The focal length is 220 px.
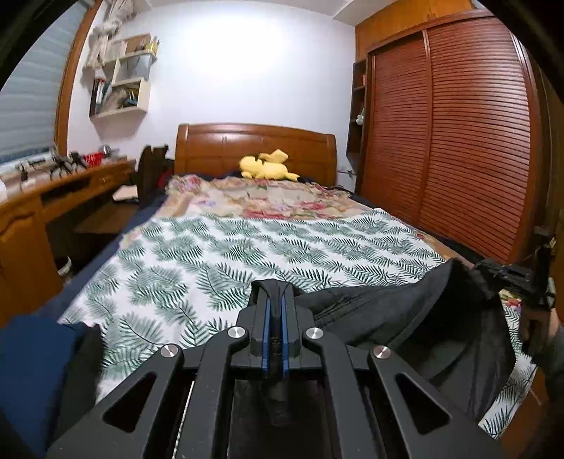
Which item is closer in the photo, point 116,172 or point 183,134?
point 116,172

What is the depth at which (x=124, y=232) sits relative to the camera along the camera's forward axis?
716 millimetres

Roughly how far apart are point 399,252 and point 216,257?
0.639 metres

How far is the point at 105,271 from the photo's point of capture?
44.9cm

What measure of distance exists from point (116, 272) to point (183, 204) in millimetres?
650

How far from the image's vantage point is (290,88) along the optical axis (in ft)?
5.414

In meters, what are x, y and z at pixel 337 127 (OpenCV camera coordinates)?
(0.585, -1.062, 1.870)

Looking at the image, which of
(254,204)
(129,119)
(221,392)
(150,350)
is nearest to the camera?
(221,392)

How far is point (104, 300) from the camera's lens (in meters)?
0.353

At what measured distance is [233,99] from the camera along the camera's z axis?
159.1 centimetres

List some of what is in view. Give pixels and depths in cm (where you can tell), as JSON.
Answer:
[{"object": "louvered wardrobe", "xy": [458, 141]}, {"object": "yellow plush toy", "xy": [268, 165], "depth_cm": 162.0}, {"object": "large black garment", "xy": [416, 318], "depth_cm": 13.1}, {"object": "floral blanket", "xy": [268, 197], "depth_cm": 139.4}, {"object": "leaf-print cover", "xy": [247, 254], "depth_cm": 64.4}, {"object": "wooden desk", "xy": [53, 197]}]

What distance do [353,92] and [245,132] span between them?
114.0cm

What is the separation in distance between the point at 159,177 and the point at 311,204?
3.398ft

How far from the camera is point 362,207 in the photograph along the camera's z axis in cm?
118.5

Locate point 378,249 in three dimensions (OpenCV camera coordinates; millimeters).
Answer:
(370, 44, 741)

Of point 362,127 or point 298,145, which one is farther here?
point 298,145

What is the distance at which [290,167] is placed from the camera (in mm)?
1810

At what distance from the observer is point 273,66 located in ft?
5.040
